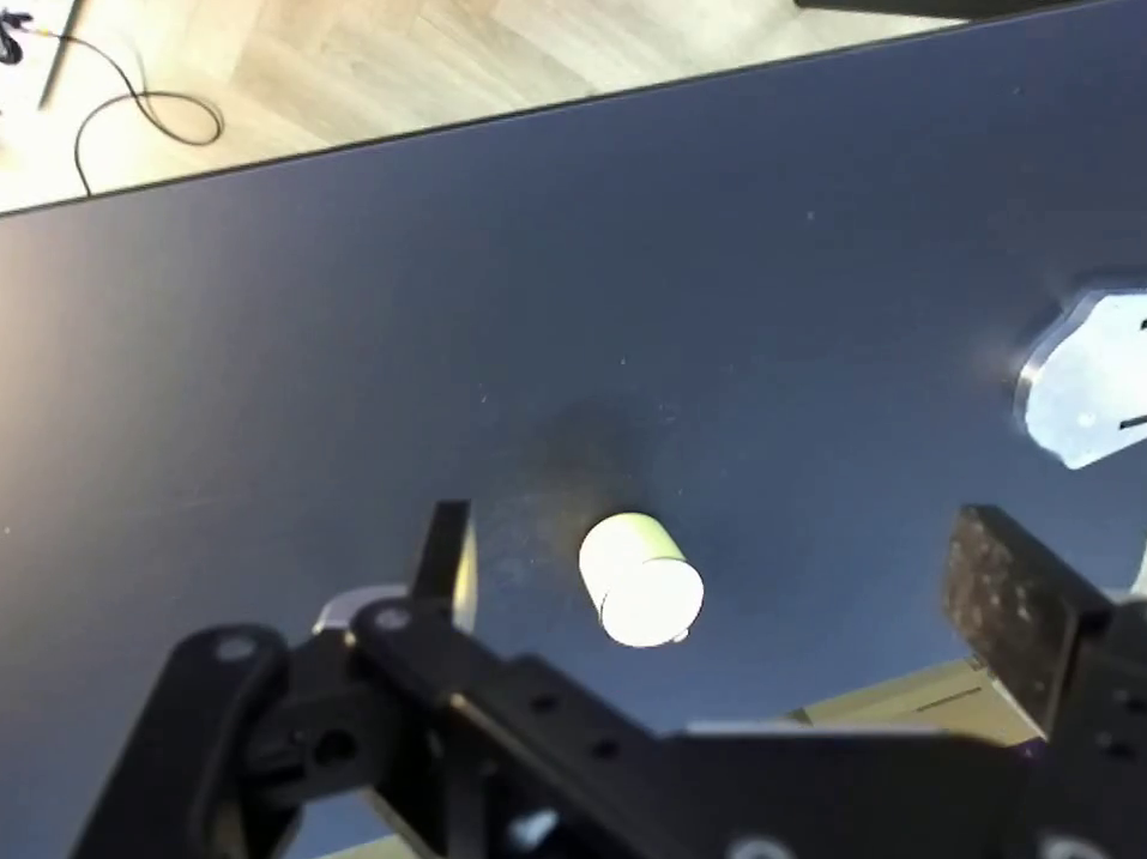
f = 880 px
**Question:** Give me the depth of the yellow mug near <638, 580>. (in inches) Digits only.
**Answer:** 28.8

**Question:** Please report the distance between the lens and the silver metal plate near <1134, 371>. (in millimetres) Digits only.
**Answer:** 873

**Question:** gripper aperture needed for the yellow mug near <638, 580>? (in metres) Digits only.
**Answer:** 0.085

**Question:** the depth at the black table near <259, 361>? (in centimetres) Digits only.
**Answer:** 65.8

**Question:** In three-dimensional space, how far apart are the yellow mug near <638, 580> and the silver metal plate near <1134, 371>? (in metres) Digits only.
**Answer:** 0.557

